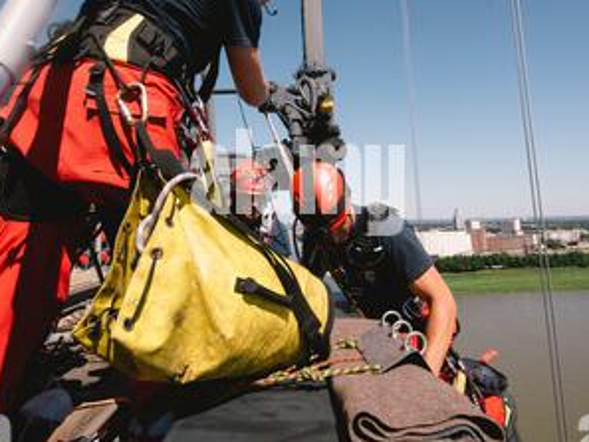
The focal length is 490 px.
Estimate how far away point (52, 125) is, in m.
1.050
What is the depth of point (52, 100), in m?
1.068
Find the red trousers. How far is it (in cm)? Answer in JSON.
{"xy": [24, 272], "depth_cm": 109.9}
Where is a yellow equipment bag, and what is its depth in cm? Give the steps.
Pixel: (201, 296)
Edges: (112, 270), (328, 333)
Apparent size = √((328 − 112)² + (333 − 270)²) = 225 px
Real size ≈ 43.8 cm
Distance = focal length × real size ÷ apparent size = 490 × 43.8 ÷ 225 = 95.4 cm
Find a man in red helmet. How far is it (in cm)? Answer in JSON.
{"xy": [92, 159], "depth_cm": 103.0}
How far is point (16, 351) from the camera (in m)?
1.074
